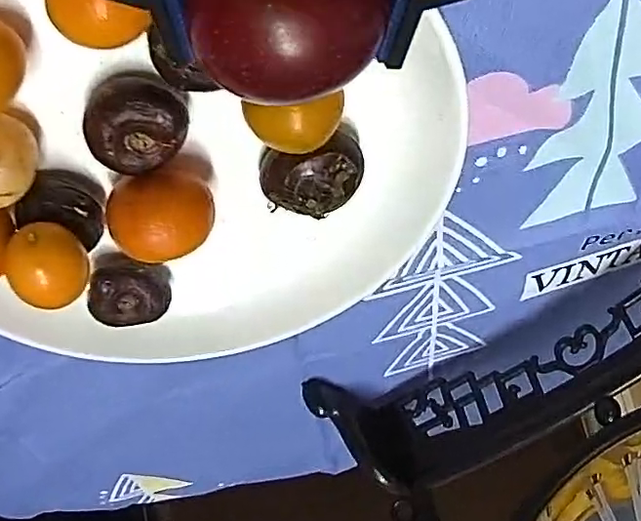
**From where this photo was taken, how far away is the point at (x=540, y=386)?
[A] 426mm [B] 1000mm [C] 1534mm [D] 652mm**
[A] 426mm

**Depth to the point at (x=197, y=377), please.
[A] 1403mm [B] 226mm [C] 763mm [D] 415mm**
[D] 415mm

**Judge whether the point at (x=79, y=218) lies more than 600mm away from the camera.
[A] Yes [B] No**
[B] No

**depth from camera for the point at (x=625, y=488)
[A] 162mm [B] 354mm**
[B] 354mm

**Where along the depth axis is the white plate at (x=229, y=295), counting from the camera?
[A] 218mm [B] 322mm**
[B] 322mm

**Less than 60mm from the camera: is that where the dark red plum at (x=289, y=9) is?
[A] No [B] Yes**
[A] No

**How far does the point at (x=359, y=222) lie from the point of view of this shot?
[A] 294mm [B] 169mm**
[A] 294mm

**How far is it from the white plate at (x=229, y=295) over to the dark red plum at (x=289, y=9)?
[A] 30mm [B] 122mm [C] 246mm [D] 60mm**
[C] 246mm

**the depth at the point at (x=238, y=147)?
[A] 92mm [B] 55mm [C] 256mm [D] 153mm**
[C] 256mm

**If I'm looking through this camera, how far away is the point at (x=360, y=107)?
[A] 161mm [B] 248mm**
[B] 248mm

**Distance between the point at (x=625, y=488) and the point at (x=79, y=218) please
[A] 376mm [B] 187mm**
[A] 376mm

